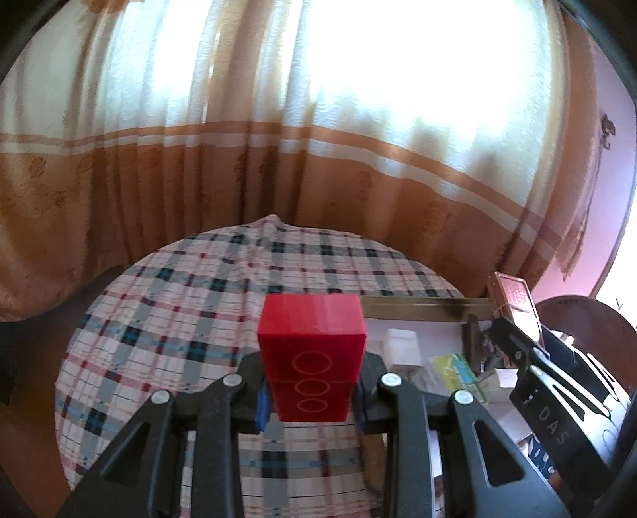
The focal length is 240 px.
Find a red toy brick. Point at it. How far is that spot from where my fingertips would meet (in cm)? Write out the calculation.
Where the fingertips would meet: pixel (311, 336), depth: about 13.1 cm
Red toy brick: pixel (310, 337), depth: about 6.9 cm
Ahead = object depth - fingertip depth = 6.9 - 13.1 = -6.2 cm
Right of the fingertips: about 0.0 cm
Down from the fingertips: about -1.6 cm
Distance = sqrt(ahead^2 + right^2 + down^2) = sqrt((-6.2)^2 + 0.0^2 + (-1.6)^2) = 6.4 cm
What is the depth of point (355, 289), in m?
0.35
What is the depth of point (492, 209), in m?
0.44
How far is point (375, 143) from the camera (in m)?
0.45
